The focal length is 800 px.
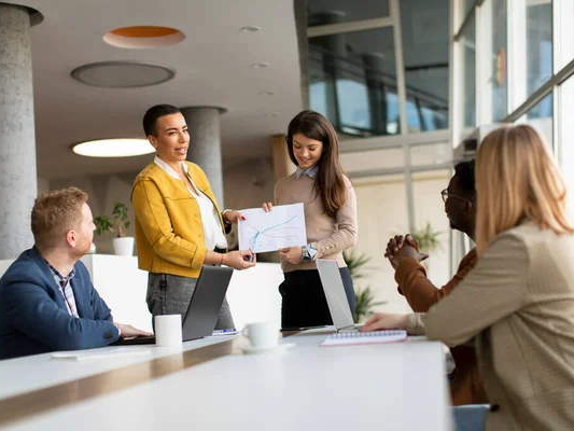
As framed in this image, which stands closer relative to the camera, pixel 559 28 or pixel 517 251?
pixel 517 251

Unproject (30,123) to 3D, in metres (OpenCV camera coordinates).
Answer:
(-1.90, -0.68, 5.97)

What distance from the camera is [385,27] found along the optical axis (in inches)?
444

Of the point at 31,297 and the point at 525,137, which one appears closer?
the point at 525,137

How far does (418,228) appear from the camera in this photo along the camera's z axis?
472 inches

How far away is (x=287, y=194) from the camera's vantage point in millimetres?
3500

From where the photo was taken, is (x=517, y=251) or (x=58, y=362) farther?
(x=58, y=362)

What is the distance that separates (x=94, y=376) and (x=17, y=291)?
79cm

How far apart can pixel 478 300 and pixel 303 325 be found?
5.26 feet

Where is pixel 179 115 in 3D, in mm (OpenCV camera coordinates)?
(-466, -431, 3478)

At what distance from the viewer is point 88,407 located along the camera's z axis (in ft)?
4.03

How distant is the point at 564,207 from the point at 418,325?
0.53 meters

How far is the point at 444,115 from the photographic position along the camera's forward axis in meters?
11.7

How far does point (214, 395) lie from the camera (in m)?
1.28

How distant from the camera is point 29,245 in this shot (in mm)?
5828

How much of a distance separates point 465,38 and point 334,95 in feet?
6.95

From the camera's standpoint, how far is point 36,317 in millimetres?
2328

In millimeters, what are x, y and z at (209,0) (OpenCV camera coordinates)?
(-637, -1766, 6604)

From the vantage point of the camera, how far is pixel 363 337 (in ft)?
6.70

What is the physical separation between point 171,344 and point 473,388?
0.91 m

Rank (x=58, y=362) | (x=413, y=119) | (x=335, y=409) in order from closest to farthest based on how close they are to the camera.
(x=335, y=409) < (x=58, y=362) < (x=413, y=119)

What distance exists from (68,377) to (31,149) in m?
4.54

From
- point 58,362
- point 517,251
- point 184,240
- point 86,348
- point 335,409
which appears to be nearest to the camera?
point 335,409
